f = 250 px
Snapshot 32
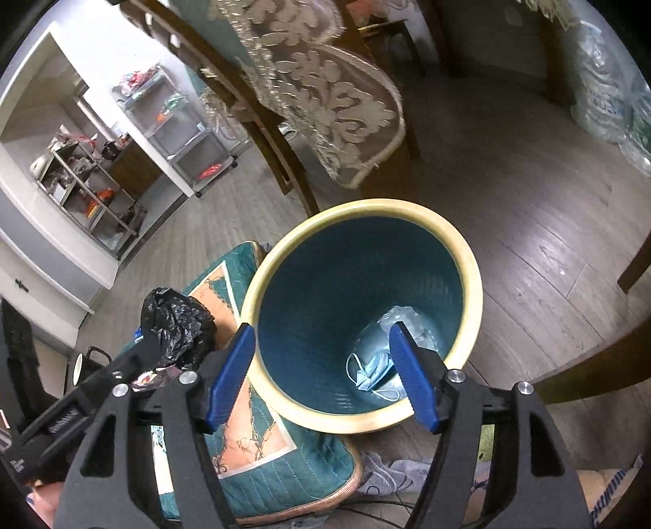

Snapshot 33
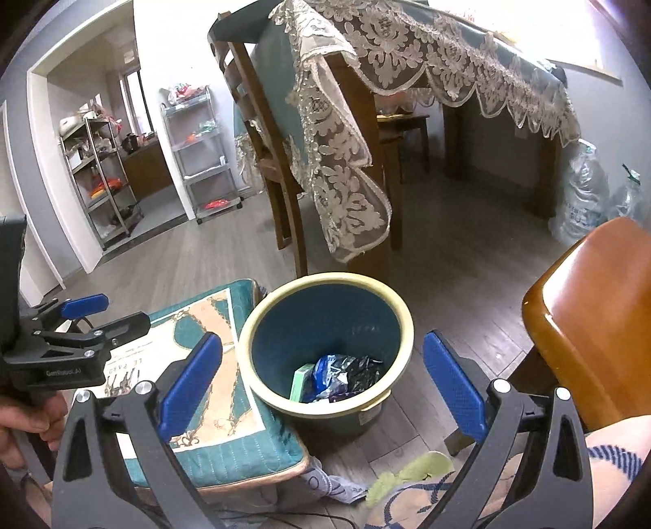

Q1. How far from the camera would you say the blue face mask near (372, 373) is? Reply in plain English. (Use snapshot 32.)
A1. I'd estimate 40.2 centimetres.

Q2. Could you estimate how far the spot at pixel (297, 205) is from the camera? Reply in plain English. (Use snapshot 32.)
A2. 85.2 centimetres, roughly.

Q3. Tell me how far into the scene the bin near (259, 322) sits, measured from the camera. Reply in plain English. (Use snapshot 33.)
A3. 40.3 centimetres, roughly.

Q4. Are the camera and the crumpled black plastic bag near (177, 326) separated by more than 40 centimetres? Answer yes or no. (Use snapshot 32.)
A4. no

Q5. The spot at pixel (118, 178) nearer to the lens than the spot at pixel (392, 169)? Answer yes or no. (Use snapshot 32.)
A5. no

